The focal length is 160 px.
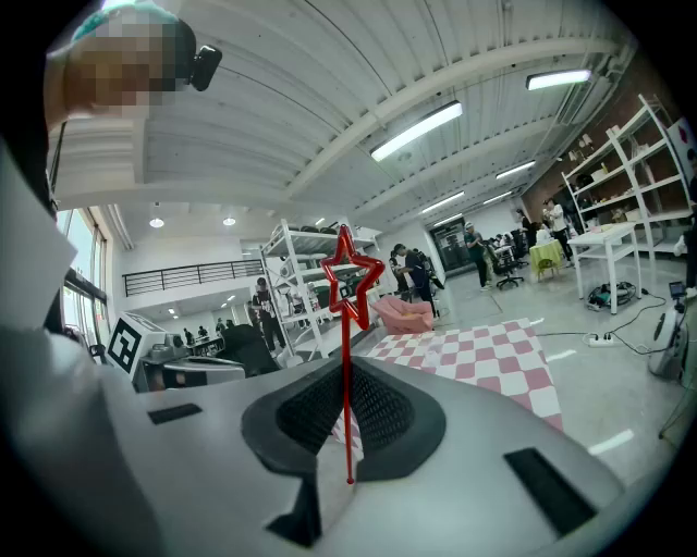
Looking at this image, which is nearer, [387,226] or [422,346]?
[422,346]

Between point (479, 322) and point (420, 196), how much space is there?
144.48 inches

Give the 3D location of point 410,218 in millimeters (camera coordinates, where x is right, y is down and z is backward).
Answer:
(2011, -1898, -4947)

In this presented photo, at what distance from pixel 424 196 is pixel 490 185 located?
2396mm

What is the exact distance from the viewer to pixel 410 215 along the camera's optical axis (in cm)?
494.6

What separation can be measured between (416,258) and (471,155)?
2.361 m

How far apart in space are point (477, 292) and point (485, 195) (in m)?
3.416

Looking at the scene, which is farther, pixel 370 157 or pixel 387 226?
pixel 387 226

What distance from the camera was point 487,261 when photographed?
11.003ft

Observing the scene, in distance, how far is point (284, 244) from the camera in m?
1.798

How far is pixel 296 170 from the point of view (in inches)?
81.94

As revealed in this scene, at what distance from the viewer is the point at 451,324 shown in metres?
2.480

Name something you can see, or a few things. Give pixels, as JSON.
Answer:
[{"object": "red star stick", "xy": [346, 339]}]

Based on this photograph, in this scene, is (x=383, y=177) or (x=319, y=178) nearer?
(x=319, y=178)

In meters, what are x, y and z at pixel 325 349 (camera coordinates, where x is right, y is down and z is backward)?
(-0.218, 0.705, -1.496)

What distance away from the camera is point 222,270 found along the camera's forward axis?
6.267 m

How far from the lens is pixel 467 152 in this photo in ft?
7.494

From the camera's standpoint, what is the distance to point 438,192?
414.1cm
